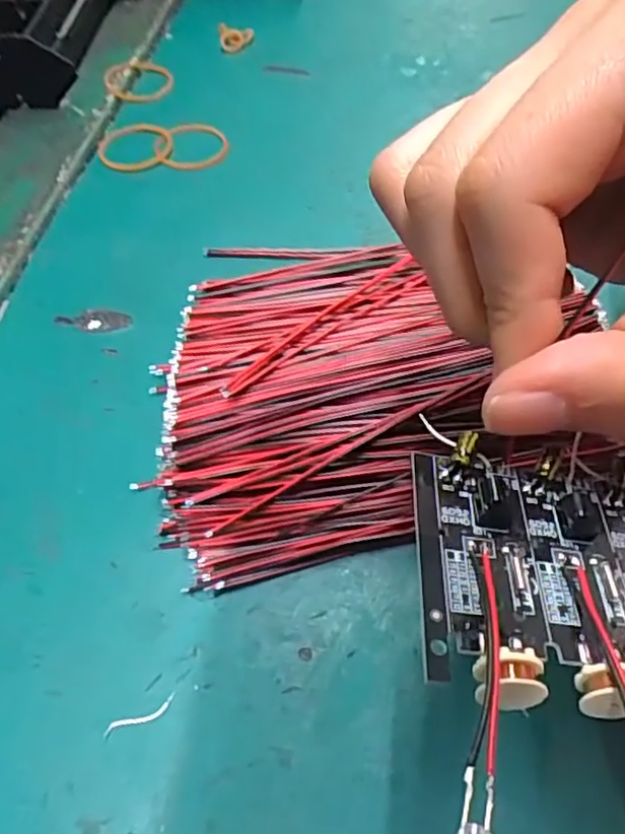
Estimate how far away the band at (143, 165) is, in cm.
28.9
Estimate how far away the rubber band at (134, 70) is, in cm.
32.0
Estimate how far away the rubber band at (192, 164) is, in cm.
29.2
